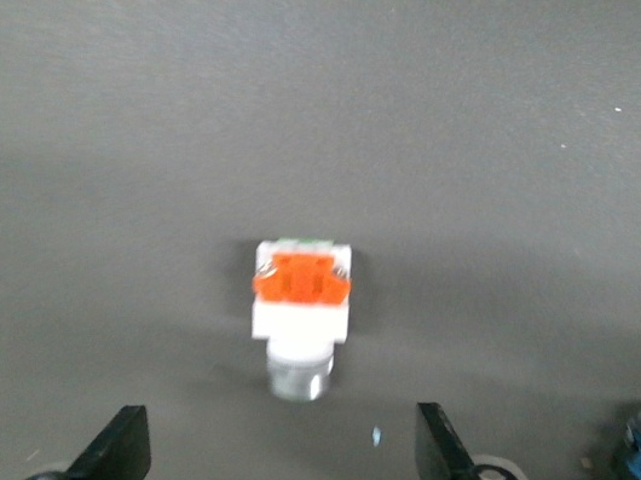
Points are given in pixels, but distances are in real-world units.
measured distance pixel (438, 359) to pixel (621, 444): 9.8 cm
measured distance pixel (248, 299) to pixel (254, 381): 4.0 cm
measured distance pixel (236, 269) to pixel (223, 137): 5.6 cm
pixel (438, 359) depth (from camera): 21.2 cm
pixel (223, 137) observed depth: 19.4 cm
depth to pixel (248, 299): 20.7 cm
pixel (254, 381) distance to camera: 21.5 cm
